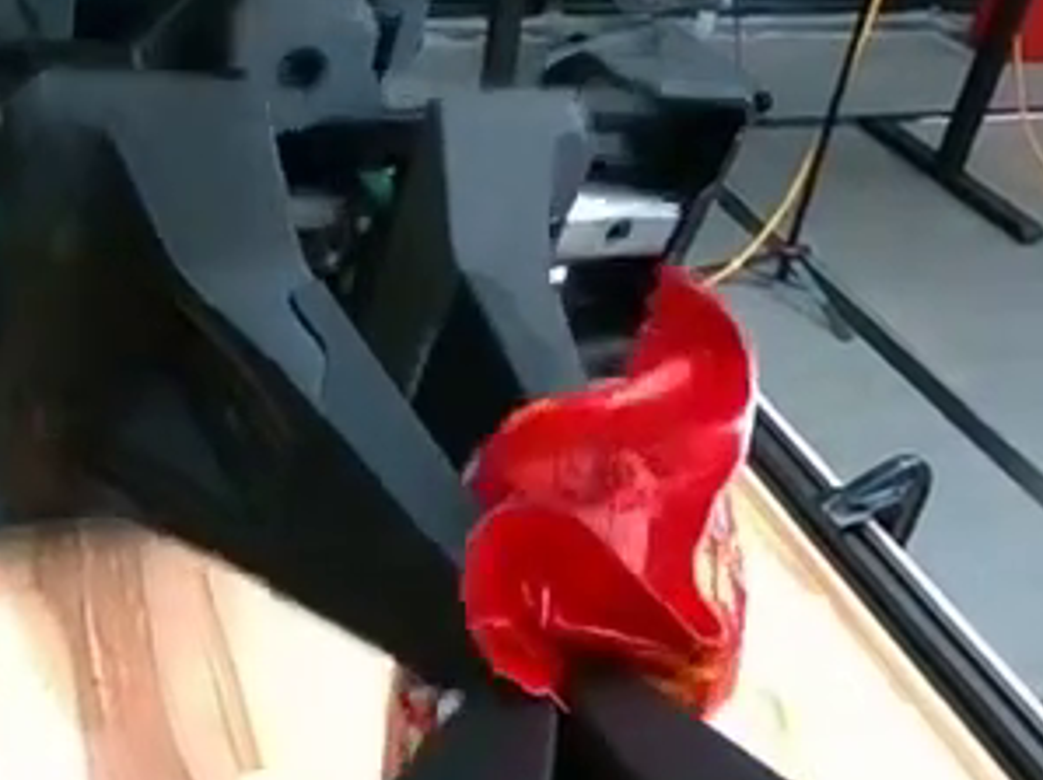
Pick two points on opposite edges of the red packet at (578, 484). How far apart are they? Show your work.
Physical span ~ 2.6 cm
Endpoints: (470, 478), (725, 493)
Apparent span = sqrt((725 - 470)**2 + (493 - 478)**2) = 255 px
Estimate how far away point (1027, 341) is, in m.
2.554
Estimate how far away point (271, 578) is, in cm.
13.5
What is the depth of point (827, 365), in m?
2.389
